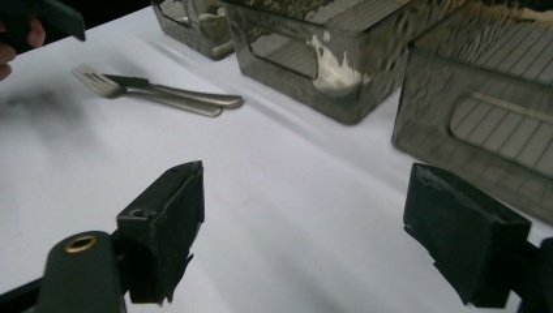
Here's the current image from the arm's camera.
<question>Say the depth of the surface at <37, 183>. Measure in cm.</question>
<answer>around 23.8 centimeters</answer>
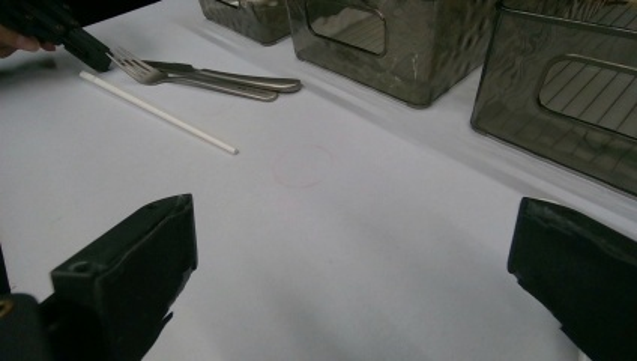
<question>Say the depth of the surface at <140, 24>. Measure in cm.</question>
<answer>around 44.6 centimeters</answer>
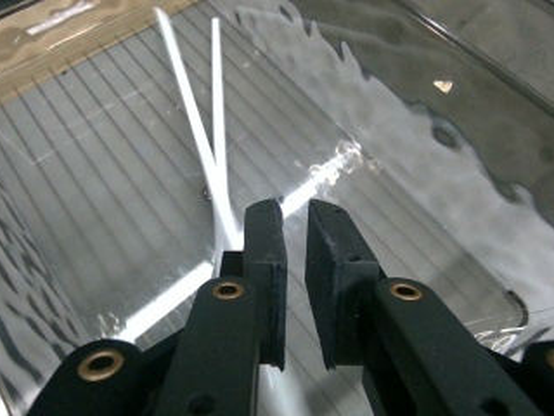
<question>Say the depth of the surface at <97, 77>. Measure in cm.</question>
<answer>around 19.9 centimeters</answer>
